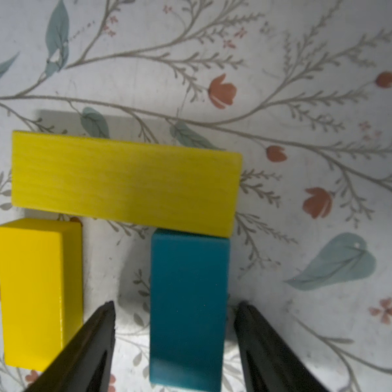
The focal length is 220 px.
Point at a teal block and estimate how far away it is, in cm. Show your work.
Location: (189, 305)
Edges: (150, 308), (226, 312)
Span in the image = sqrt((226 - 150)^2 + (312 - 308)^2) = 76 px
Actual span: about 2.9 cm
Depth = focal length * actual span / span in the image = 220 * 2.9 / 76 = 8.4 cm
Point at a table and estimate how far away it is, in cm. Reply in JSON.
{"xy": [350, 101], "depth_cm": 8.2}
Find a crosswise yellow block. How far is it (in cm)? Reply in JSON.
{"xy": [126, 179], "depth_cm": 8.2}
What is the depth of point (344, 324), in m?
0.091
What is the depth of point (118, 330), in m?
0.106
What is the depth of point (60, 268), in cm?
8.9
